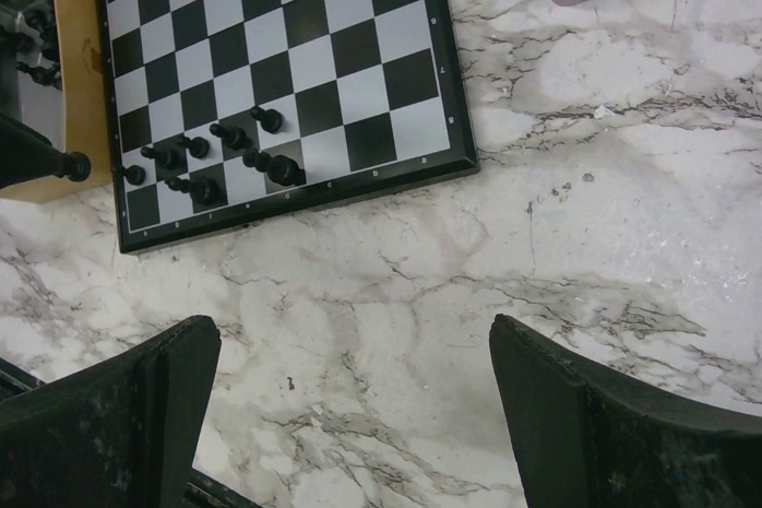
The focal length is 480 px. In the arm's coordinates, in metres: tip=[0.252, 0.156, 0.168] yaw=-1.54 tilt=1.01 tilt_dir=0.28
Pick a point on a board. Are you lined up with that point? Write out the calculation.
Board: at (341, 62)
Spot straight below the gripper: (452, 316)
Error right in the picture ≈ -0.063 m
Error up in the picture ≈ 0.164 m
Picture right, in the arm's axes = (cos(yaw), sin(yaw)) = (cos(-1.54), sin(-1.54)) = (0.031, -1.000)
Picture up, in the arm's axes = (-sin(yaw), cos(yaw)) = (1.000, 0.031)
Move = error right × picture right + error up × picture up = -0.063 × (0.031, -1.000) + 0.164 × (1.000, 0.031) = (0.162, 0.068) m
Target = tip + move = (0.252, 0.156) + (0.162, 0.068) = (0.414, 0.224) m
Distance to move = √(0.162² + 0.068²) = 0.176 m
Lined up (within 0.02 m)? 0.176 ≥ 0.02, so no
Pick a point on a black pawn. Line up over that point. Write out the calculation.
Black pawn: at (268, 117)
Spot straight below the gripper: (452, 316)
Error right in the picture ≈ -0.116 m
Error up in the picture ≈ 0.134 m
Picture right, in the arm's axes = (cos(yaw), sin(yaw)) = (cos(-1.54), sin(-1.54)) = (0.031, -1.000)
Picture up, in the arm's axes = (-sin(yaw), cos(yaw)) = (1.000, 0.031)
Move = error right × picture right + error up × picture up = -0.116 × (0.031, -1.000) + 0.134 × (1.000, 0.031) = (0.130, 0.120) m
Target = tip + move = (0.252, 0.156) + (0.130, 0.120) = (0.382, 0.276) m
Distance to move = √(0.130² + 0.120²) = 0.177 m
Lined up to begin with (within 0.02 m)? 0.177 ≥ 0.02, so no
